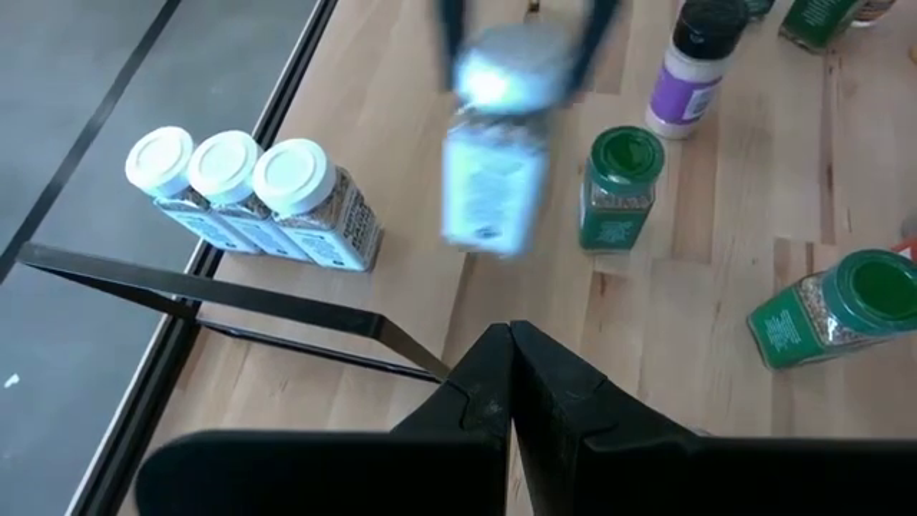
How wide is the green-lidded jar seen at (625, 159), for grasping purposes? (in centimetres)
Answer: About 4.5 centimetres
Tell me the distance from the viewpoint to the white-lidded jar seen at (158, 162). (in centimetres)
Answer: About 27.9 centimetres
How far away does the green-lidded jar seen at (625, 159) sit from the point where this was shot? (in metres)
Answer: About 0.284 metres
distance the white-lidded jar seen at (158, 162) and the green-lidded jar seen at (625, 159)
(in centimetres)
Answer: About 28.5 centimetres
